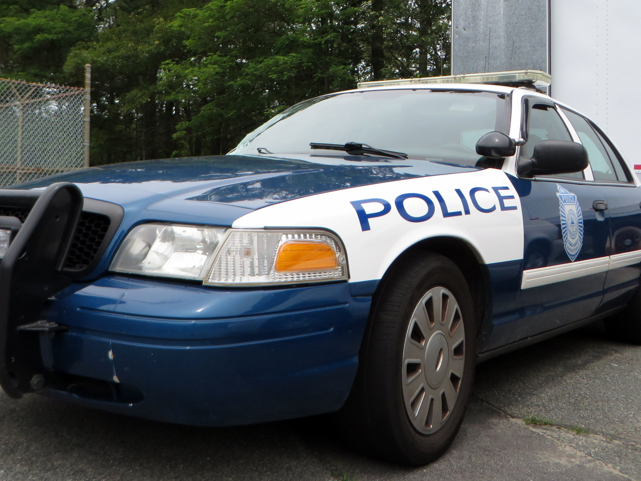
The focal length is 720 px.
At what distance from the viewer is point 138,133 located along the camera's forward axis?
88.0 ft

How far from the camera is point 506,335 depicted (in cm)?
310

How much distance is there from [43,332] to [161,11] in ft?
82.5

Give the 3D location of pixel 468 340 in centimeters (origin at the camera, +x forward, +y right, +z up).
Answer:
(276, 56, -38)

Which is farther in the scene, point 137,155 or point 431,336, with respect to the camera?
point 137,155

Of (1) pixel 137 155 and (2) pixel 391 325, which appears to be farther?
(1) pixel 137 155

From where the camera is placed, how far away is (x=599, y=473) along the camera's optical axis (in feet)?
8.40

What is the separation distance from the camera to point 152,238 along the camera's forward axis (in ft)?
6.98

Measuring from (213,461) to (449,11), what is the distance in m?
16.7

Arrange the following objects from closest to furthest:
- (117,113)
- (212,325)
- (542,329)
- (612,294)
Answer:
(212,325) < (542,329) < (612,294) < (117,113)

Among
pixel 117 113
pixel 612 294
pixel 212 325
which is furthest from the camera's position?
pixel 117 113

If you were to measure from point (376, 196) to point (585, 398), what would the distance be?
1771mm

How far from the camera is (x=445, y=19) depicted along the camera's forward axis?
1750 cm

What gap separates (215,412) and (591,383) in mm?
2451

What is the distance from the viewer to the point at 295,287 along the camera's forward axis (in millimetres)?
2083

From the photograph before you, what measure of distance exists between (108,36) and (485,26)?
18204 mm

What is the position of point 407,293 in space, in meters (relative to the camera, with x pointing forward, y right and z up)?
(2.38, 0.29, -0.17)

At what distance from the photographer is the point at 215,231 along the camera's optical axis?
209 centimetres

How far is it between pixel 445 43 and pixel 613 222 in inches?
551

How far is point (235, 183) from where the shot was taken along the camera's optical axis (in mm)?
2417

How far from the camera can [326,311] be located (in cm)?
213

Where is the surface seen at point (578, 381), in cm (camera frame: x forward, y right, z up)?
(380, 133, -73)

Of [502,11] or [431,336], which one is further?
[502,11]
